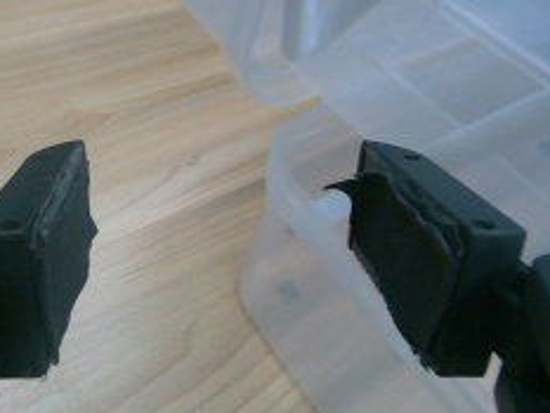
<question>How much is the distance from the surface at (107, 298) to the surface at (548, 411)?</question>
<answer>221mm</answer>
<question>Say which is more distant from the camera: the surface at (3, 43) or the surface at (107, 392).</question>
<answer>the surface at (3, 43)</answer>
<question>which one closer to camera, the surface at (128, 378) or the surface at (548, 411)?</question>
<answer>the surface at (548, 411)</answer>
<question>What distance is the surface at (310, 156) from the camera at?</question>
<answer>199mm</answer>
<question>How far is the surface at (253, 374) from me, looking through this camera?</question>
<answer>254mm</answer>
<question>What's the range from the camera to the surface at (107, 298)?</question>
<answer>258mm</answer>
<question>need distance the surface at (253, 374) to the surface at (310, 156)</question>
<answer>117mm</answer>
